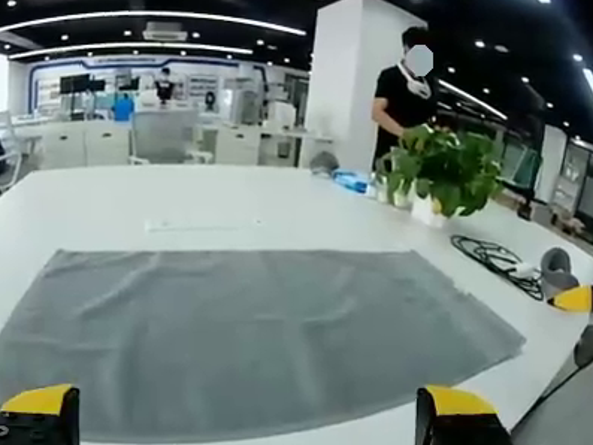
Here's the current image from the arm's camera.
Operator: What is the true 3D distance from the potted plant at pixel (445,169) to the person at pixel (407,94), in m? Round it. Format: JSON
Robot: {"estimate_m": 1.1}
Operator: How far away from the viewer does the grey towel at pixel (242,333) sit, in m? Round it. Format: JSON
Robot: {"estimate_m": 0.3}
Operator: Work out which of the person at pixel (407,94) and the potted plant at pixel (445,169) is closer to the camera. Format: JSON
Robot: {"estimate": "potted plant"}
